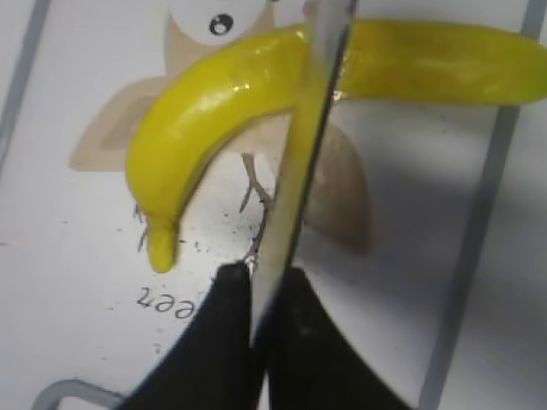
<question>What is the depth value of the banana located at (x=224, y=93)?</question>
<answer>Around 8.9 inches.</answer>
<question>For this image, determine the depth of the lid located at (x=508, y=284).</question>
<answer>No lid in view, so I can't say.</answer>
